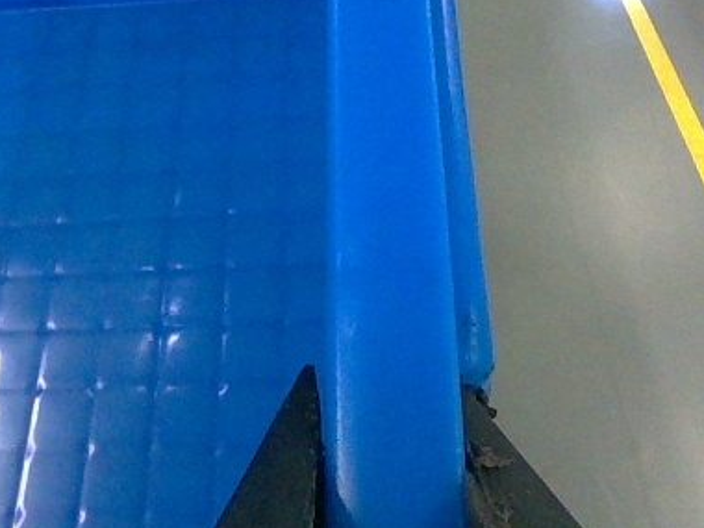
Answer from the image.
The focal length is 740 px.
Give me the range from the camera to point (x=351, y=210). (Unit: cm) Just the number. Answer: 9.6
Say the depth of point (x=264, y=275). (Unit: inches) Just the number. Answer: 10.5
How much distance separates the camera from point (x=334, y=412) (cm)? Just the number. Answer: 8.1
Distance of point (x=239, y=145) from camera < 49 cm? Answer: yes
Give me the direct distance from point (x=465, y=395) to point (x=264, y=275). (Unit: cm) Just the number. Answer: 18.2
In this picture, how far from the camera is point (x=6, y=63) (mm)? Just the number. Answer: 304
